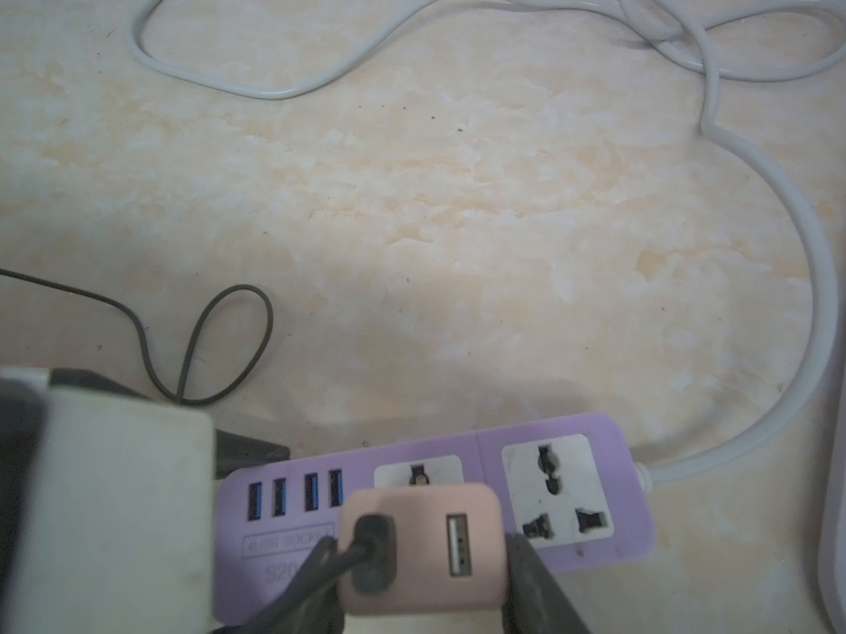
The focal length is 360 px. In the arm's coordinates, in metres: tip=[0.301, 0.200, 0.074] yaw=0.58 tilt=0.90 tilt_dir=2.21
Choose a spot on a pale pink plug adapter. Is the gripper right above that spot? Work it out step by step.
Pale pink plug adapter: at (449, 524)
Spot straight below the gripper: (423, 535)
Error right in the picture ≈ 0.007 m
Error up in the picture ≈ 0.004 m
Picture right, in the arm's axes = (cos(yaw), sin(yaw)) = (cos(0.58), sin(0.58)) = (0.836, 0.548)
Picture up, in the arm's axes = (-sin(yaw), cos(yaw)) = (-0.548, 0.836)
Move = error right * picture right + error up * picture up = 0.007 * (0.836, 0.548) + 0.004 * (-0.548, 0.836) = (0.004, 0.007) m
Goal = tip + move = (0.301, 0.200) + (0.004, 0.007) = (0.305, 0.207) m
Length of the move = sqrt(0.004^2 + 0.007^2) = 0.008 m
Lined up (within 0.02 m)? 0.008 < 0.02, so yes
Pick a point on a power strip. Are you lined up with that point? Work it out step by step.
Power strip: at (558, 465)
Spot straight below the gripper: (423, 535)
Error right in the picture ≈ 0.045 m
Error up in the picture ≈ 0.019 m
Picture right, in the arm's axes = (cos(yaw), sin(yaw)) = (cos(0.58), sin(0.58)) = (0.836, 0.548)
Picture up, in the arm's axes = (-sin(yaw), cos(yaw)) = (-0.548, 0.836)
Move = error right * picture right + error up * picture up = 0.045 * (0.836, 0.548) + 0.019 * (-0.548, 0.836) = (0.027, 0.041) m
Goal = tip + move = (0.301, 0.200) + (0.027, 0.041) = (0.328, 0.241) m
Length of the move = sqrt(0.027^2 + 0.041^2) = 0.049 m
Lined up (within 0.02 m)? 0.049 >= 0.02, so no
